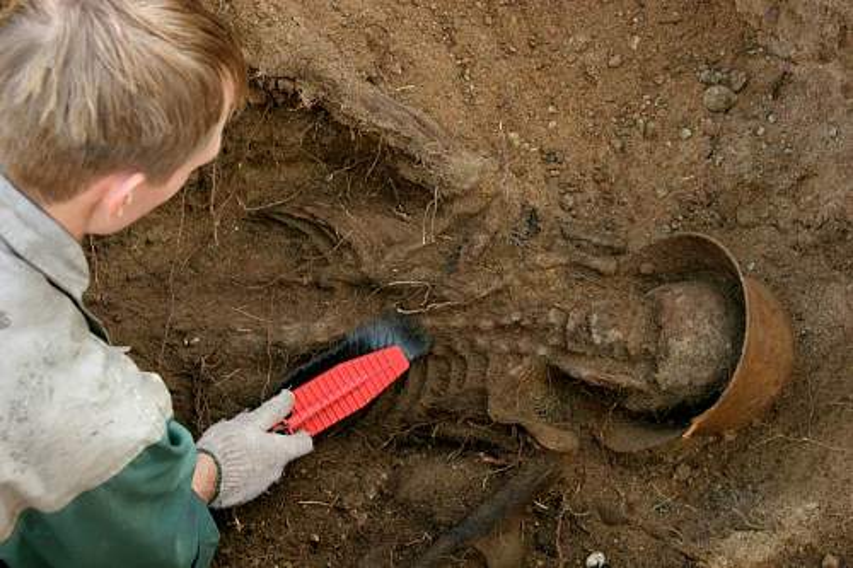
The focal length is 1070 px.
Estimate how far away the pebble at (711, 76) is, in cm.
335.2
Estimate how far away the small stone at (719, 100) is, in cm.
332.2
